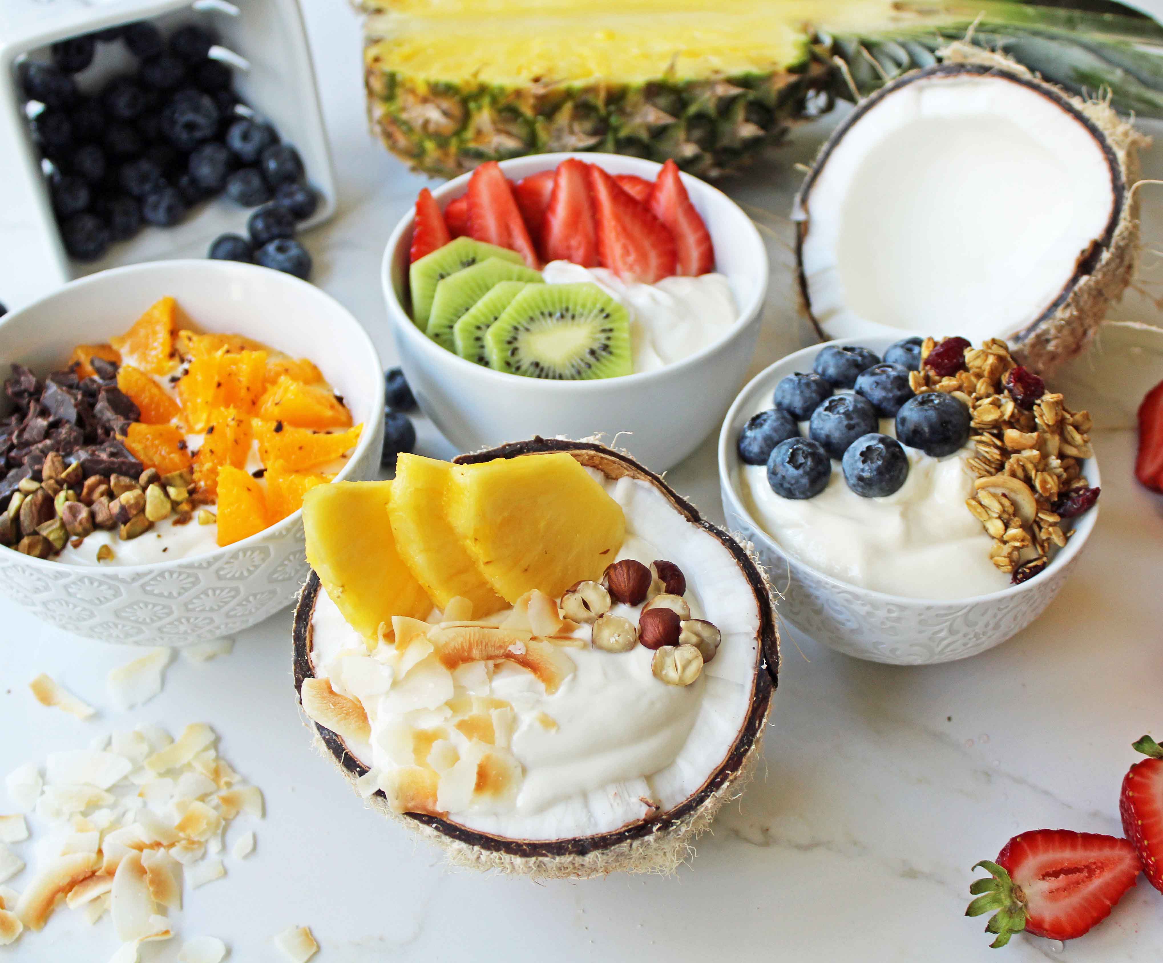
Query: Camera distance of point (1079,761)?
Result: Approx. 45.5 centimeters.
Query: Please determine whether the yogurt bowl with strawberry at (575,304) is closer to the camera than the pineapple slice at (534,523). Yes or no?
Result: No.
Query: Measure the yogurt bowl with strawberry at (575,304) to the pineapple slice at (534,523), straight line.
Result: Approx. 11.2 centimeters.
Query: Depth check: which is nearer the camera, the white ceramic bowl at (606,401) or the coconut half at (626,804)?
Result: The coconut half.
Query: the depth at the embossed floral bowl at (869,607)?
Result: Approx. 42.8 centimeters.
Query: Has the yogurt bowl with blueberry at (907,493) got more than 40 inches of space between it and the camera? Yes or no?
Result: No.
